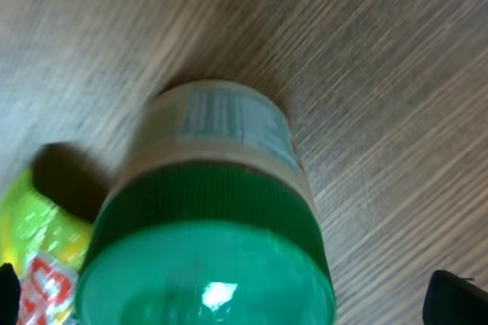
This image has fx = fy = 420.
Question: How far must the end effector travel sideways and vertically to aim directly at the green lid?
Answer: left by 0.4 cm / down by 0.8 cm

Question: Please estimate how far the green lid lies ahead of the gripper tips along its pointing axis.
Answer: 0.5 cm

